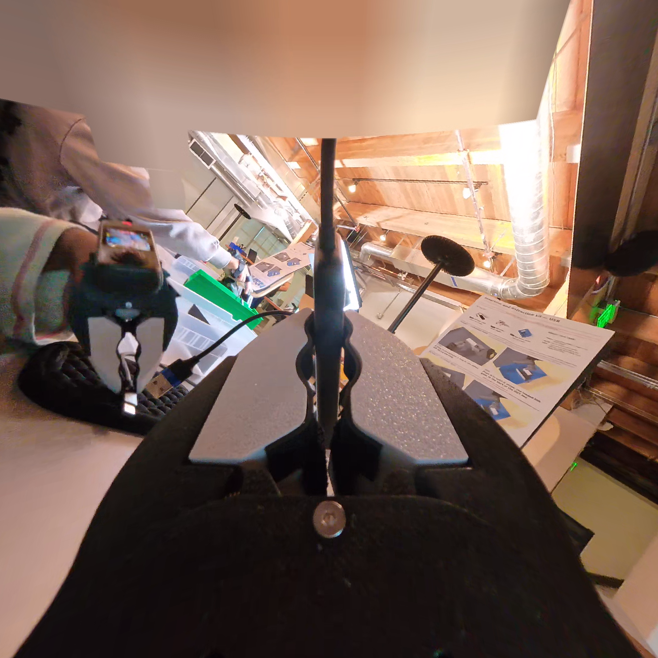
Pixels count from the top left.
How far into the scene is pixel x=391, y=155, counting from the camera?
[1] 323 cm
[2] 615 cm
[3] 1173 cm
[4] 169 cm
Answer: 1
what is distance of pixel x=604, y=281 to the camera
[1] 261 cm
[2] 556 cm
Answer: 1
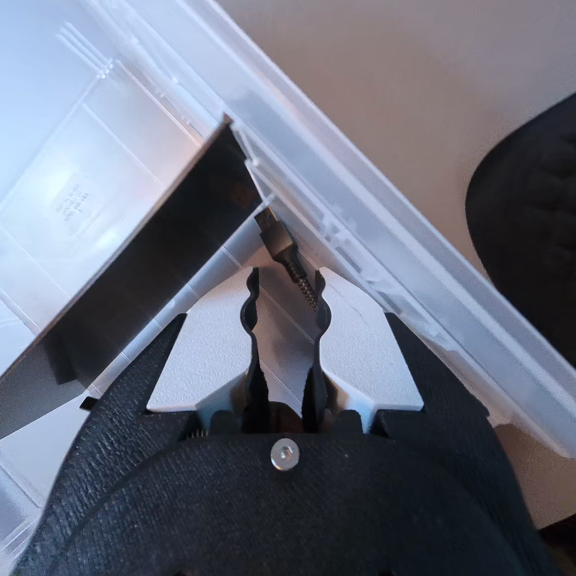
How far into the scene is pixel x=224, y=273, counting from the camera?
[1] 4 cm
[2] 16 cm
[3] 8 cm
Answer: 2
what is distance of pixel x=573, y=563 to the camera
[1] 23 cm
[2] 15 cm
Answer: 2
